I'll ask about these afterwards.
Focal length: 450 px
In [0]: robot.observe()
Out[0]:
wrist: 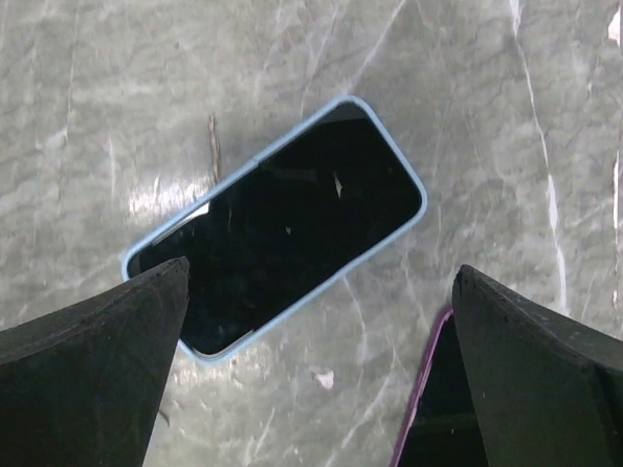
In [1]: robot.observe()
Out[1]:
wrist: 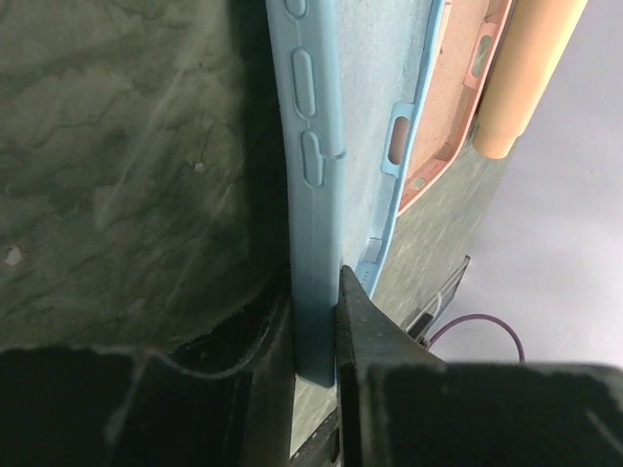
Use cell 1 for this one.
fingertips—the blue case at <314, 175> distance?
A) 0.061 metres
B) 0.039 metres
A) 0.061 metres
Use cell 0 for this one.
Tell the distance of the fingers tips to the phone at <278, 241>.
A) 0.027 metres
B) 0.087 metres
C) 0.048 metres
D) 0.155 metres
B) 0.087 metres
